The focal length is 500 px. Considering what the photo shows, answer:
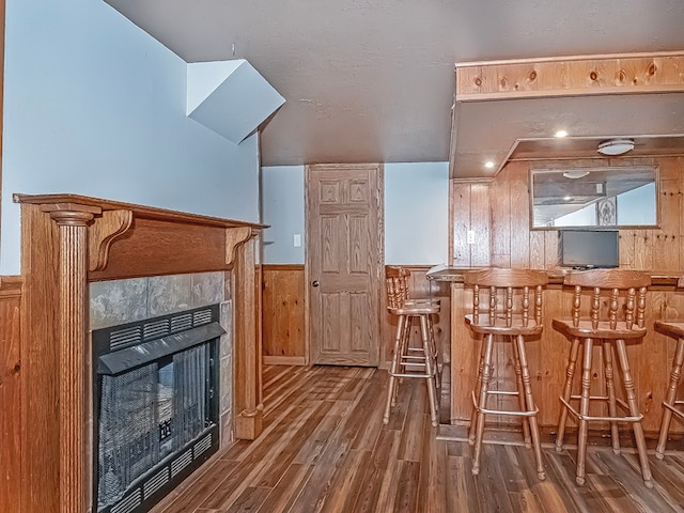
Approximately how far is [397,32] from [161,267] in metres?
1.40

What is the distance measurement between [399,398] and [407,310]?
2.89ft

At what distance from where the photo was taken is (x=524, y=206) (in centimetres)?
441

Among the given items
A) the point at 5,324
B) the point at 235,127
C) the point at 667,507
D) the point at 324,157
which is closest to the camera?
the point at 5,324

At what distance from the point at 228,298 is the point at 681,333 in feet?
7.68

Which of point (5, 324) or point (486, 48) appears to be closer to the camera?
point (5, 324)

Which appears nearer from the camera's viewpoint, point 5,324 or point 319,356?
point 5,324

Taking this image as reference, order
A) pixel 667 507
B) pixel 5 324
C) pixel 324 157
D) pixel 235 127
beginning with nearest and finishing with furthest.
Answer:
pixel 5 324, pixel 667 507, pixel 235 127, pixel 324 157

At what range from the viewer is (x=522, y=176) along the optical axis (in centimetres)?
441

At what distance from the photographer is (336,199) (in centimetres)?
486

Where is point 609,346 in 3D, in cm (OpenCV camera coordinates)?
(142, 48, 264)

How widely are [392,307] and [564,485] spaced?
4.58ft

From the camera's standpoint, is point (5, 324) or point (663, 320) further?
point (663, 320)

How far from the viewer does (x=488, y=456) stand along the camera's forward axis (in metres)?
2.61

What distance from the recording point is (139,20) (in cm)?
198

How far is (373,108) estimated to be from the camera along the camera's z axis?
310 cm

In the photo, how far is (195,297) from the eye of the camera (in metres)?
2.46

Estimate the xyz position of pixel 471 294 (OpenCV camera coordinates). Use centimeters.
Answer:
(77, 22, 293)

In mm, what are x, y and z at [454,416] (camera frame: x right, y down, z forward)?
(686, 973, 3023)

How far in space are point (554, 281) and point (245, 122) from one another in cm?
195

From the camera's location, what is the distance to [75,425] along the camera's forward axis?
1.57 metres

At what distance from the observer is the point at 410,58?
2299 mm

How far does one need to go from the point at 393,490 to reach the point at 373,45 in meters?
1.98
